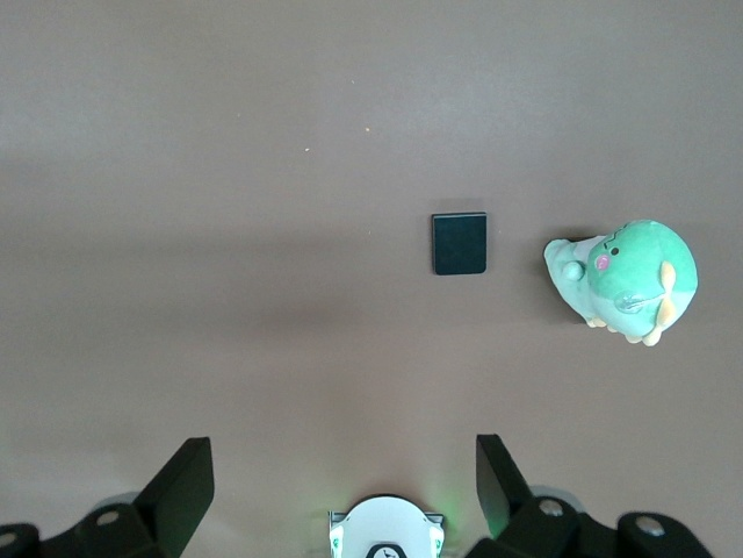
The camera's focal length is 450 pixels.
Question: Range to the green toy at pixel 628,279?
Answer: 455 millimetres.

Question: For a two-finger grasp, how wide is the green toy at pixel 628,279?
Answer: I'd estimate 158 millimetres.

